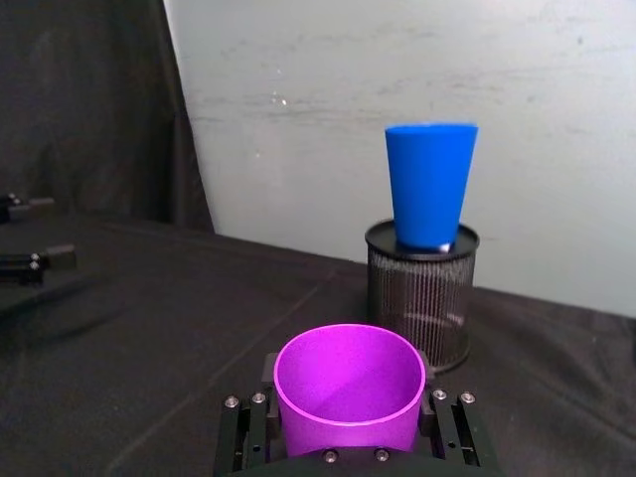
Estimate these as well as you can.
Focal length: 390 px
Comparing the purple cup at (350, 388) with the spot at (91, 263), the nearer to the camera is the purple cup at (350, 388).
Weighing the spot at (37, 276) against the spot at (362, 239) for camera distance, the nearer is the spot at (37, 276).
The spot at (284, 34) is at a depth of 0.745 meters.
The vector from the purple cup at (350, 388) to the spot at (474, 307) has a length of 0.254 meters.
